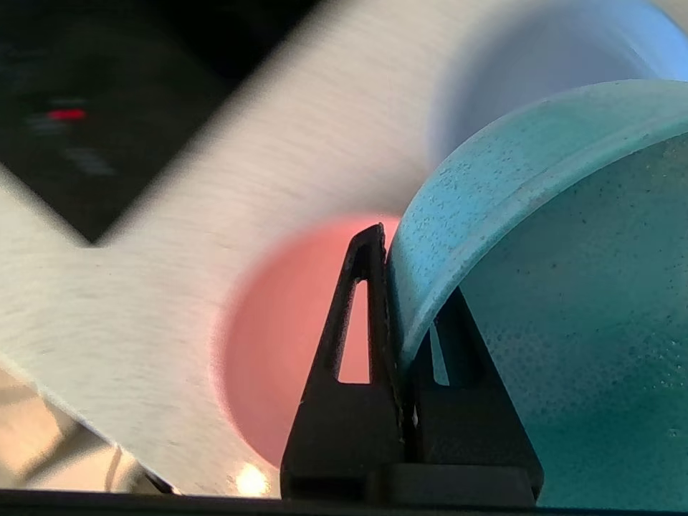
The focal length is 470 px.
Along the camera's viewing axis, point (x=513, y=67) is 0.330 m out.
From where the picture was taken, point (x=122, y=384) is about 0.335 m away.
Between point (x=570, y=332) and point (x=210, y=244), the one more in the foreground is point (x=570, y=332).
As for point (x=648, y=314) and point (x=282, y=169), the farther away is point (x=282, y=169).
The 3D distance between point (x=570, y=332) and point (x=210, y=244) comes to 0.236 m.
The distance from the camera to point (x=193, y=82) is 0.303 m.
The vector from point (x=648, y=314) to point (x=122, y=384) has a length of 0.326 m.
